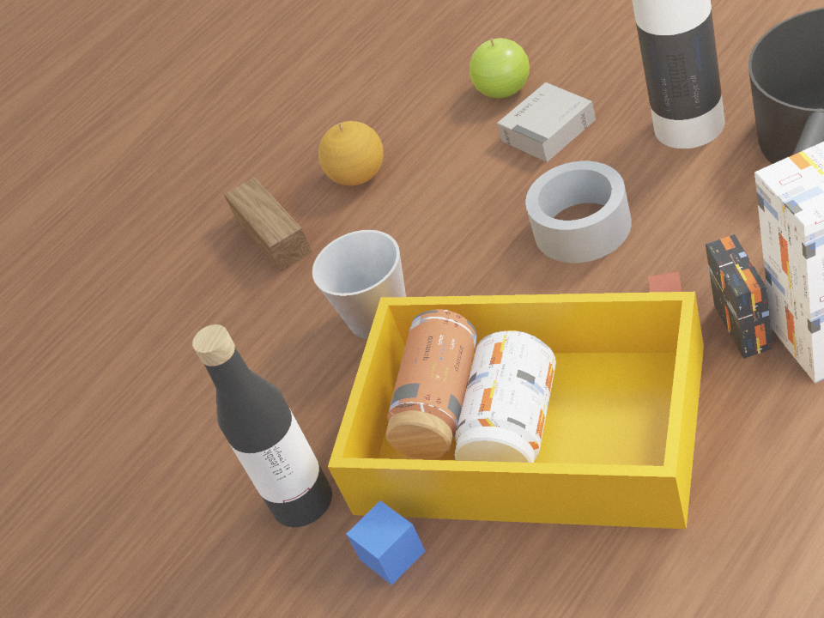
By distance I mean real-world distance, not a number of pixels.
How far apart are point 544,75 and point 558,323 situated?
0.450 metres

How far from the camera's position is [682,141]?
1385 millimetres

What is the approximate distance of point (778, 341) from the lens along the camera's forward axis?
118.2 cm

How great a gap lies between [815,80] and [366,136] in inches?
19.54

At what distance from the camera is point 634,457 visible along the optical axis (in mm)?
1133

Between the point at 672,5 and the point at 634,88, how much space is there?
22.6 centimetres

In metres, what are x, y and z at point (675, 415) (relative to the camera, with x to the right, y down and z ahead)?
(0.217, 0.088, 1.063)

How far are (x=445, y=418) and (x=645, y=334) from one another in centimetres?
20.9

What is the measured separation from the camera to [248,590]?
115.0cm

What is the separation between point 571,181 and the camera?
1354mm

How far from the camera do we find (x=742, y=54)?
147.4 cm

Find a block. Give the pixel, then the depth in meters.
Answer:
[268, 223], 1.430 meters

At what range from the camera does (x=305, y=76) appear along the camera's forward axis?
1.678 meters

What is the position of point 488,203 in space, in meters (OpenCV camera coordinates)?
(0.084, -0.115, 1.415)

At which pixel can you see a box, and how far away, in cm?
(546, 121), 144.0 cm

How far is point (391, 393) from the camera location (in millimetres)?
1246

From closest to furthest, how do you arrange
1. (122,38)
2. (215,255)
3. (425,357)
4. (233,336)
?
(425,357)
(233,336)
(215,255)
(122,38)

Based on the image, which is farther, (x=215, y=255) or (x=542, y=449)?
(x=215, y=255)

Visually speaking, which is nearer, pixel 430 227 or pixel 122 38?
pixel 430 227
